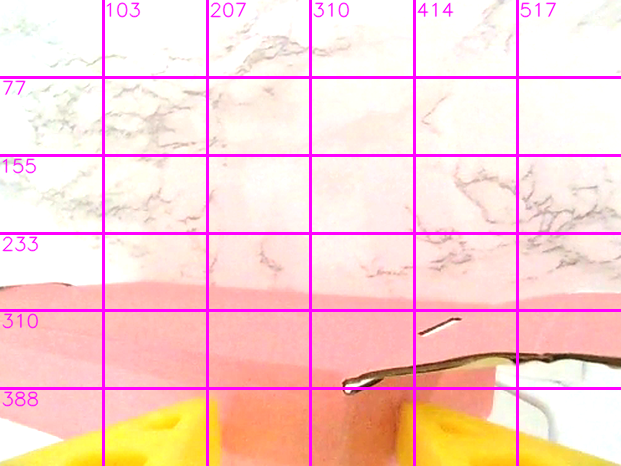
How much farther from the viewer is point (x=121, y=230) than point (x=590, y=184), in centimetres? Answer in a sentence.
In this image, point (x=121, y=230) is behind point (x=590, y=184) by roughly 12.1 centimeters.
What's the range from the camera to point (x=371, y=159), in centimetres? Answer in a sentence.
Point (x=371, y=159) appears at a camera distance of 21.8 centimeters.
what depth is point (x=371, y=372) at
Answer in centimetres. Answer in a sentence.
The estimated depth of point (x=371, y=372) from the camera is 8.6 centimeters.
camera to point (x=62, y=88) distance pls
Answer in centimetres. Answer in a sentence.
The distance from the camera to point (x=62, y=88) is 32.8 centimeters.
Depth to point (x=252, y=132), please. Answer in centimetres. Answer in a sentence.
The range from the camera to point (x=252, y=132) is 25.0 centimeters.
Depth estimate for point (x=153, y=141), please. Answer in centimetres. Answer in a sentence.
The depth of point (x=153, y=141) is 28.5 centimeters.
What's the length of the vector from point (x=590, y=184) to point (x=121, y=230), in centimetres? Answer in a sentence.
From point (x=590, y=184) to point (x=121, y=230) it is 24.9 centimeters.
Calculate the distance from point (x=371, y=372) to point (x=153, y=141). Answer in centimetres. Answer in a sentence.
Between point (x=371, y=372) and point (x=153, y=141), the distance is 23.7 centimeters.
